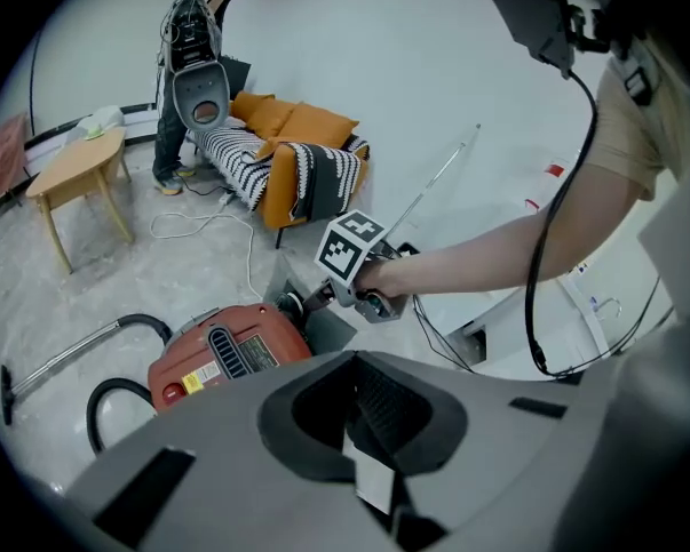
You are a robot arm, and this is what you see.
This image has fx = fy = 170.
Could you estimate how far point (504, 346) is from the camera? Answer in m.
The camera is 0.707 meters from point (504, 346).

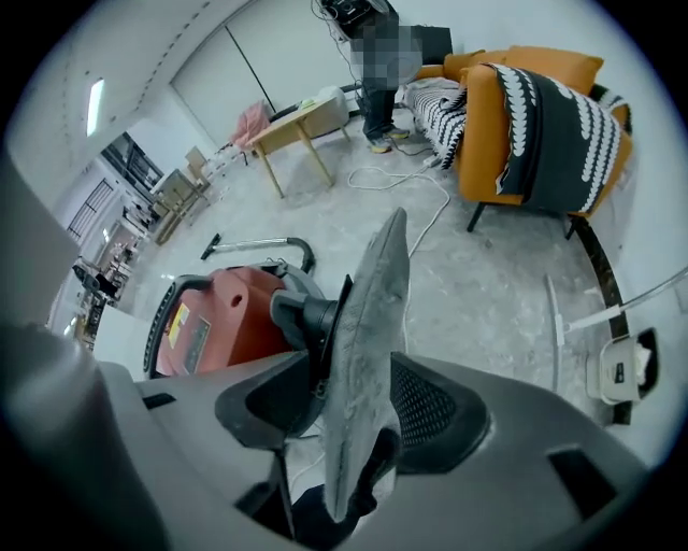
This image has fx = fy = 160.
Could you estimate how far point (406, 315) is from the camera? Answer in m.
The camera is 0.492 meters from point (406, 315).

